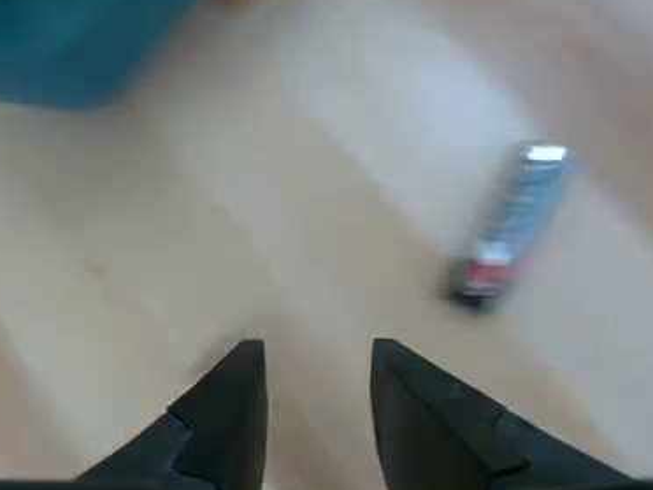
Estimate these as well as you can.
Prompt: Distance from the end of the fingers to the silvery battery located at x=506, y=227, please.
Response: About 8.7 centimetres straight-line.

